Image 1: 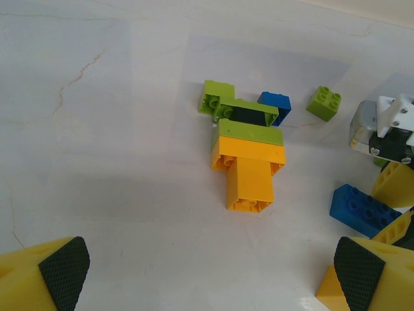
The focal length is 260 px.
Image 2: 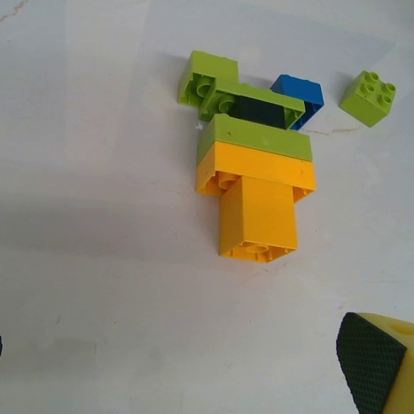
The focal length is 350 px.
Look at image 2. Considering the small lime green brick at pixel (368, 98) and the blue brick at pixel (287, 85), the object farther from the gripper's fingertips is the small lime green brick.
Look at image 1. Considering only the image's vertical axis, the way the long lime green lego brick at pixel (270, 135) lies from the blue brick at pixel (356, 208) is up.
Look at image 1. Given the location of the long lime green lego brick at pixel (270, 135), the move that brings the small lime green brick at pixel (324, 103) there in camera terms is 8.1 centimetres left, 4.4 centimetres down and 6.5 centimetres back.
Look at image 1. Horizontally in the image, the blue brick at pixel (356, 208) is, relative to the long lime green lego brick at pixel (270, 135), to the right.
